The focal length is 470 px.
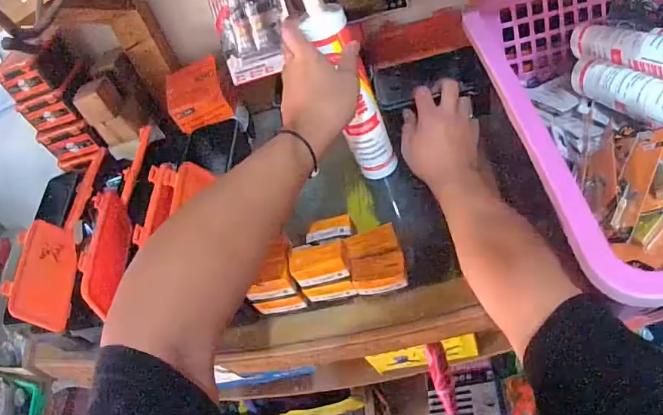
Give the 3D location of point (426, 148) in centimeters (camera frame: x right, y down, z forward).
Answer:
(10.5, -6.4, 50.0)

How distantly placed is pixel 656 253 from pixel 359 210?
0.50 metres

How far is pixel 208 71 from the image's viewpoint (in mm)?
621

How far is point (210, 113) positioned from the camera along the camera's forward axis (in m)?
0.62

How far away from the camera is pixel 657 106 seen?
339 mm

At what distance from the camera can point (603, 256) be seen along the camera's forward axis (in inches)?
10.83

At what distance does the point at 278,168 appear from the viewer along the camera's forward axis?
0.34m

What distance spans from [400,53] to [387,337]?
376mm

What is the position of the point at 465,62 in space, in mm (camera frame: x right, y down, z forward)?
(176, -190, 573)

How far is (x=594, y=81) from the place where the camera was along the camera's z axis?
42.3 centimetres

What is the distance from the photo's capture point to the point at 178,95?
639 mm

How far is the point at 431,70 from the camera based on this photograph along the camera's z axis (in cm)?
58.5

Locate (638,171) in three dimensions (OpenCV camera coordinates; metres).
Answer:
(0.236, -0.019, 0.301)

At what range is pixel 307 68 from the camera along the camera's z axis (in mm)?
391
